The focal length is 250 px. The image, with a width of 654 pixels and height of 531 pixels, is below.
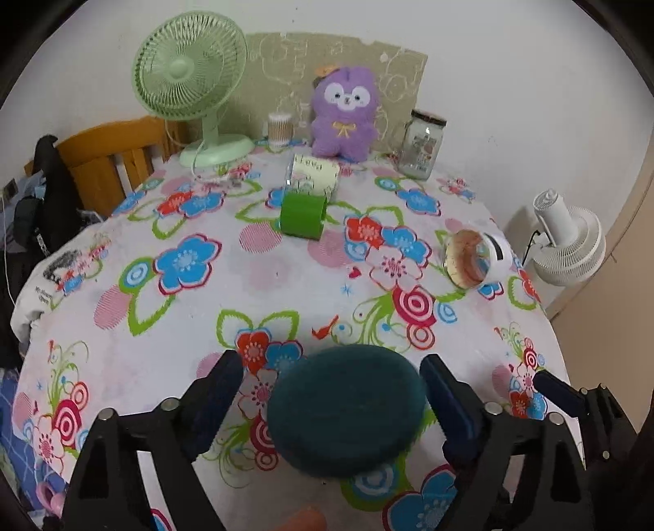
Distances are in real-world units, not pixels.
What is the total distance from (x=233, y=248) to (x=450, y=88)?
596mm

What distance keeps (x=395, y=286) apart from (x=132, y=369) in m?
0.279

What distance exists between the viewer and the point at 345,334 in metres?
0.221

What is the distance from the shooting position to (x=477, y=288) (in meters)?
0.280

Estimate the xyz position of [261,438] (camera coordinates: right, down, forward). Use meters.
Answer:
(-0.050, 0.113, 0.155)

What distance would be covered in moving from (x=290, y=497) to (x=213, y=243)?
0.899 feet

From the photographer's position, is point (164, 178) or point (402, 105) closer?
point (164, 178)

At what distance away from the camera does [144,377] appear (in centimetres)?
16.6

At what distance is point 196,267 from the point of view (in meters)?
0.251

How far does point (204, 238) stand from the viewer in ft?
0.926

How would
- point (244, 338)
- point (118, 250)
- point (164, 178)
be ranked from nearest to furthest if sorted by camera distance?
1. point (244, 338)
2. point (118, 250)
3. point (164, 178)

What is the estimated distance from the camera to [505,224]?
68.6cm

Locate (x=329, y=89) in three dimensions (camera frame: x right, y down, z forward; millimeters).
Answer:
(0, -395, 394)

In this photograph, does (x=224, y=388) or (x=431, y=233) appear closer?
(x=224, y=388)

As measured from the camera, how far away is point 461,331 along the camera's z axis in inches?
9.30

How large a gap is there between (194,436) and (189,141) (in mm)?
698

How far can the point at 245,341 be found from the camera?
20.5 cm

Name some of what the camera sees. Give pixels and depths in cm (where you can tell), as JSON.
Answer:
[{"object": "dark teal cup", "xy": [346, 411]}, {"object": "paper label", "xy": [313, 178], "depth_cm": 30.5}, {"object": "green desk fan", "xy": [192, 82]}, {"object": "green cup", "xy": [303, 215], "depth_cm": 26.8}, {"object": "glass jar", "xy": [421, 149]}, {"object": "white fan", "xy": [568, 241]}]
